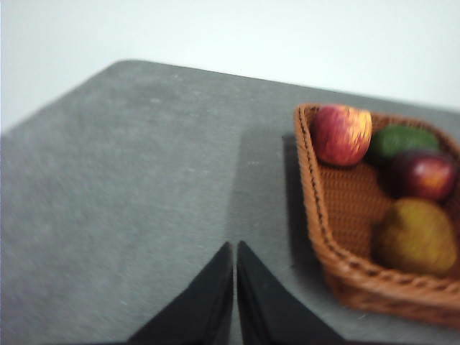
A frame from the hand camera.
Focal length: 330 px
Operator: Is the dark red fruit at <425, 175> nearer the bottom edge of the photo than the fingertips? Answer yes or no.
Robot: No.
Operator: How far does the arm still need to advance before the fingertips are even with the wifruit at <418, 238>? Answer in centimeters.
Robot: ~11.1 cm.
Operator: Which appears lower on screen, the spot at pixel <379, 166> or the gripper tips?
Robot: The gripper tips.
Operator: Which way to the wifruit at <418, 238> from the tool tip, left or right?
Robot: Right.
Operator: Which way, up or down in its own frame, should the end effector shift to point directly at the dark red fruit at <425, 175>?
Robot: Down.
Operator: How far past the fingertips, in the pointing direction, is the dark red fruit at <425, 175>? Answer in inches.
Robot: ~7.9 in.
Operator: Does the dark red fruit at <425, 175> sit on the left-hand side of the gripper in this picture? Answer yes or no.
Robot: No.
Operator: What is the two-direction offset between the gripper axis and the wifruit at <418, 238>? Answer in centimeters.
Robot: Right: 13.8 cm / down: 6.3 cm.
